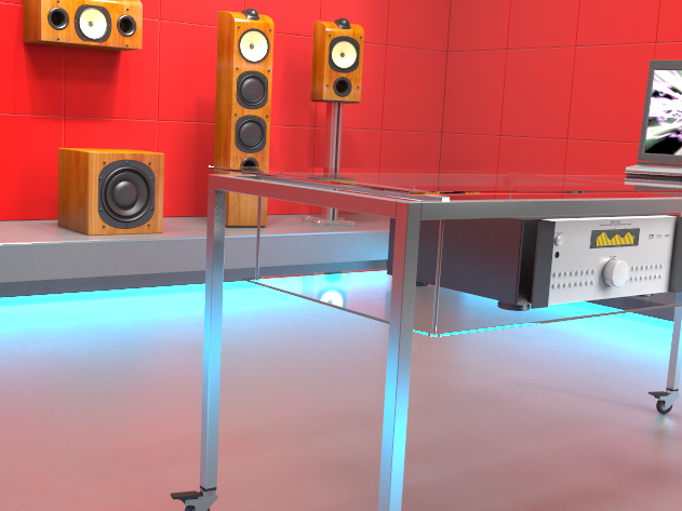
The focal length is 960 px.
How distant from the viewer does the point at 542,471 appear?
2236mm

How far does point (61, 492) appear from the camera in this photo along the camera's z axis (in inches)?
76.8

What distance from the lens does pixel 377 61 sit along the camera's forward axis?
5.74 meters

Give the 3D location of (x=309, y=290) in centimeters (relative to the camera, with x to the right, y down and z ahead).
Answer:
(-6, 6, 172)

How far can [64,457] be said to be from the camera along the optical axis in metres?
2.15

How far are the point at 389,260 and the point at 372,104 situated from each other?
13.2ft

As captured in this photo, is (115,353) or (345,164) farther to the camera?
(345,164)

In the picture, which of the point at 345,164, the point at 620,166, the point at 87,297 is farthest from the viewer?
the point at 345,164

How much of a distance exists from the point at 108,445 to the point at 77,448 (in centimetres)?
7

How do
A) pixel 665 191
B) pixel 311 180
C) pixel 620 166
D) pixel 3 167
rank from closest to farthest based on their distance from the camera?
pixel 311 180 → pixel 665 191 → pixel 3 167 → pixel 620 166

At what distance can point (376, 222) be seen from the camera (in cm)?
533

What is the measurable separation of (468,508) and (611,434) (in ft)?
2.34

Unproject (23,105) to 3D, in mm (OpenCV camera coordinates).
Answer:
(-1492, -705, 4479)

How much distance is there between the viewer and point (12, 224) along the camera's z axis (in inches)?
173

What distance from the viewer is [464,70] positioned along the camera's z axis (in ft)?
19.6

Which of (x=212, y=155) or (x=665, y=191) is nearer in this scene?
(x=665, y=191)

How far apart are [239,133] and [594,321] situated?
187 centimetres

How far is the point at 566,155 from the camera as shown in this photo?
17.6ft

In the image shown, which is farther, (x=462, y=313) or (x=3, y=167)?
(x=3, y=167)

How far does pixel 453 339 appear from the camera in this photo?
3.60m

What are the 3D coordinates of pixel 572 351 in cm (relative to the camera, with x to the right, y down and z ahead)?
(84, 35, 350)

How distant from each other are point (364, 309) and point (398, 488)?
31cm

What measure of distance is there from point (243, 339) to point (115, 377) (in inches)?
26.4
